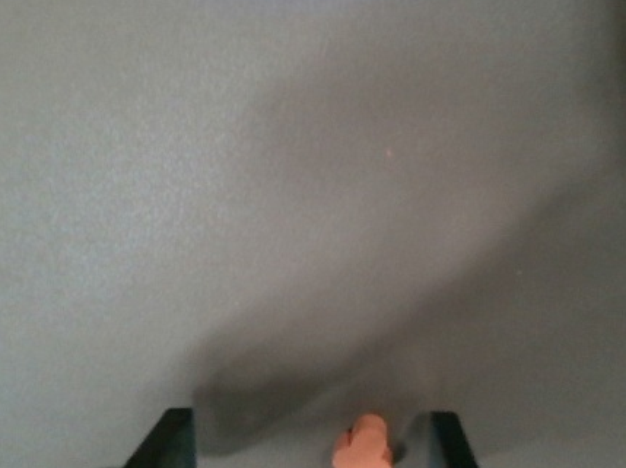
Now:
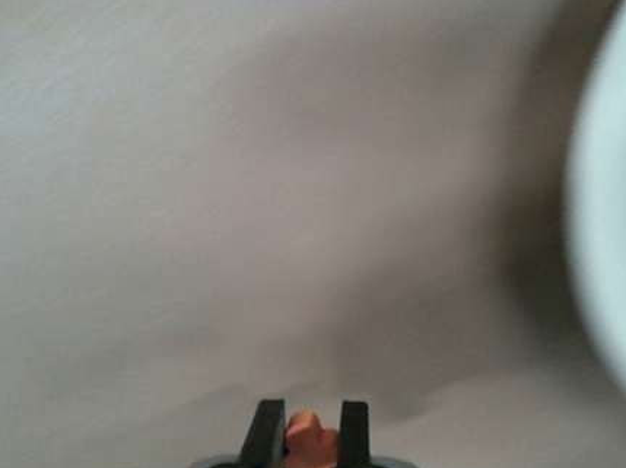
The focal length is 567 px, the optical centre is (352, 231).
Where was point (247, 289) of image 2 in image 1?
[331, 242]
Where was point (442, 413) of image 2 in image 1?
[607, 352]
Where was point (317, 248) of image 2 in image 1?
[402, 171]
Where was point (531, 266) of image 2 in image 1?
out of view
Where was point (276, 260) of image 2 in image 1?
[357, 197]
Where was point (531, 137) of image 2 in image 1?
out of view
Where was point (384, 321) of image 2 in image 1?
[505, 245]
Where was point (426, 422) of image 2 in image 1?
[590, 368]
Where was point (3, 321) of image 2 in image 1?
[65, 346]
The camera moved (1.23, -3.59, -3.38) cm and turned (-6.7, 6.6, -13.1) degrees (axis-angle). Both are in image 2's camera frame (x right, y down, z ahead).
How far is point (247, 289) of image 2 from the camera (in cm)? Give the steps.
Match in image 1: (331, 242)
Lens distortion: small
With the camera's turn undone = (331, 242) rotated by (6.7, -6.6, 13.1) degrees = (271, 163)
Disparity in y = 163 - 289 = -126 px
Pixels from centre = 163 - 231 = -68 px
Depth = (focal length * move down - pixels from centre * move ahead) / disparity = (567 * (-3.59) - (-68) * (-3.38)) / (-126) = (-2035.53 - 229.84) / (-126) = -2265.37 / (-126) = 18.0 cm
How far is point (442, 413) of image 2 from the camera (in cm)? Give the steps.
Match in image 1: (607, 352)
Lens distortion: small
With the camera's turn undone = (607, 352) rotated by (6.7, -6.6, 13.1) degrees = (504, 325)
Disparity in y = 325 - 413 = -88 px
Pixels from centre = 325 - 231 = 94 px
Depth = (focal length * move down - pixels from centre * move ahead) / disparity = (567 * (-3.59) - 94 * (-3.38)) / (-88) = (-2035.53 - (-317.72)) / (-88) = -1717.81 / (-88) = 19.5 cm
